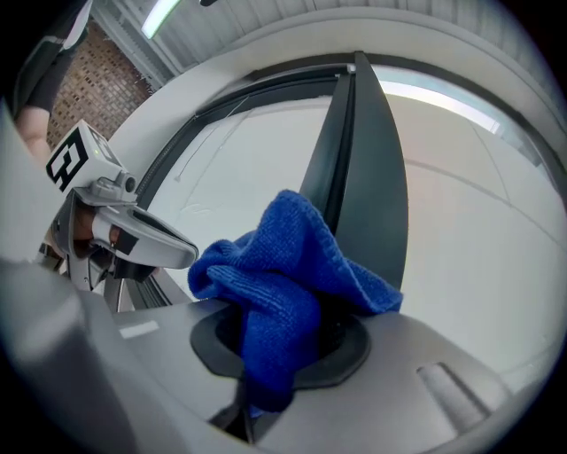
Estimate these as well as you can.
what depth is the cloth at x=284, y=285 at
about 7.0 centimetres
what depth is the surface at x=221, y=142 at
about 44.8 centimetres
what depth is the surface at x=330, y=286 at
about 6.9 centimetres
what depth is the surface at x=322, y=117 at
about 32.1 centimetres
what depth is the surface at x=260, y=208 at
about 25.8 centimetres
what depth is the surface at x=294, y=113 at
about 37.2 centimetres
